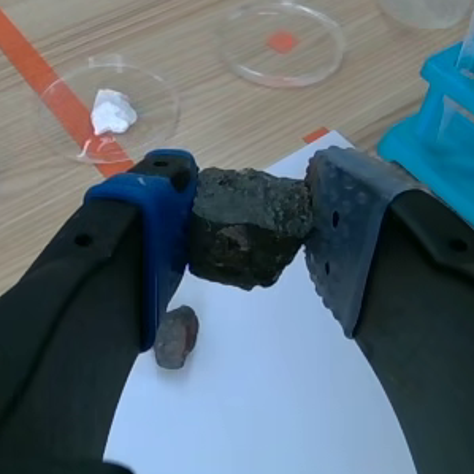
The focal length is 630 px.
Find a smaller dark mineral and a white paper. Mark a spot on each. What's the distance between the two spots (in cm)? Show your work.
Smaller dark mineral: at (178, 330), depth ≈ 27.8 cm
White paper: at (270, 444), depth ≈ 26.6 cm
Difference in the image plane ≈ 6.1 cm
Depth difference = 27.8 - 26.6 = 1.2 cm
Straight-line distance = sqrt(difference in the image plane^2 + depth difference^2) = sqrt(6.1^2 + 1.2^2) = 6.2 cm
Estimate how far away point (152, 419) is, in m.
0.272
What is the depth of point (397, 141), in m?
0.369
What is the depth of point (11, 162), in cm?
36.9
